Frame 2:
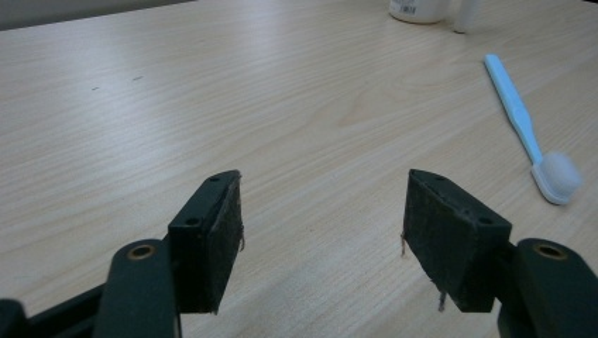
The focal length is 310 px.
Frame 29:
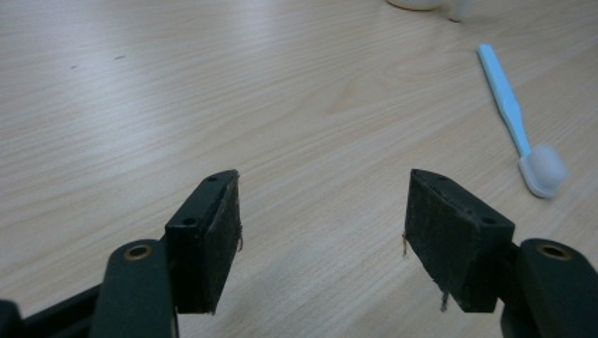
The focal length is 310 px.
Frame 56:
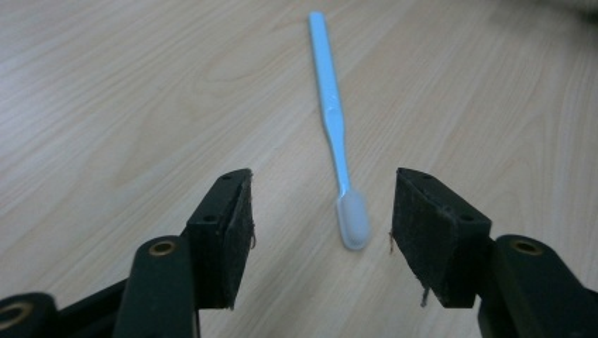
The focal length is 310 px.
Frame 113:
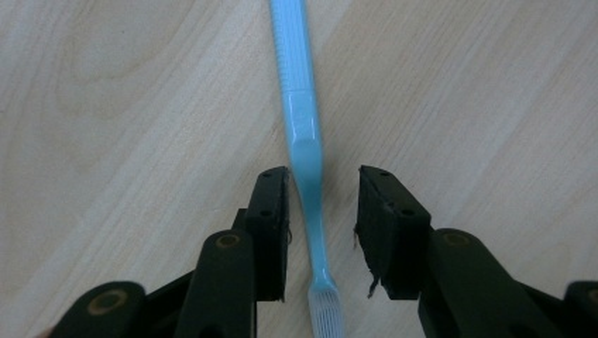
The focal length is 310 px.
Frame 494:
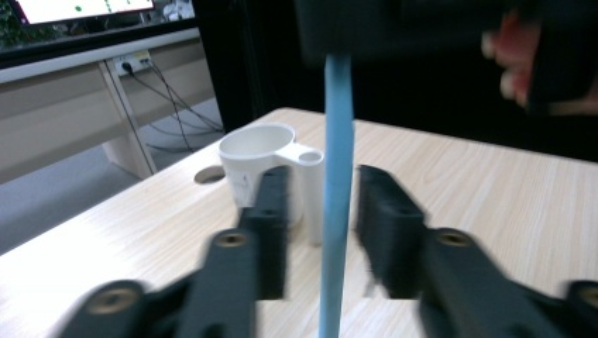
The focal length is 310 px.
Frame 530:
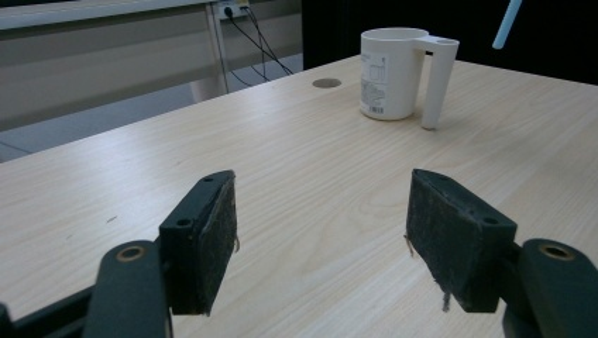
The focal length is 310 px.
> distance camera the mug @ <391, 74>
It's roughly 34.1 cm from the lens.
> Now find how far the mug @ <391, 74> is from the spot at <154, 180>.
Roughly 27.5 cm.
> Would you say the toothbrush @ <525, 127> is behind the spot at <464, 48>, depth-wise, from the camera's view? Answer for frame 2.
No.
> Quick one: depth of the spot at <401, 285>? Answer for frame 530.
That's 19.0 cm.
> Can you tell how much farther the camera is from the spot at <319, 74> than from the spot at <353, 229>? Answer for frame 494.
It's 79.8 cm farther away.
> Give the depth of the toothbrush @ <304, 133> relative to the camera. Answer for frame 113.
Depth: 9.6 cm.
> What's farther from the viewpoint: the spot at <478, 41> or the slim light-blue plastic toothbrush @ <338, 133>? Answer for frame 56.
I'd go with the spot at <478, 41>.
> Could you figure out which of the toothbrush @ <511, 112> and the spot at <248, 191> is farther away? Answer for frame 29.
It's the toothbrush @ <511, 112>.
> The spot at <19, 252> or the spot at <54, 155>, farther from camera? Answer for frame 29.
The farther one is the spot at <54, 155>.
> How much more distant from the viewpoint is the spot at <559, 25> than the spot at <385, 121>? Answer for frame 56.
The spot at <559, 25> is farther by 8.1 cm.
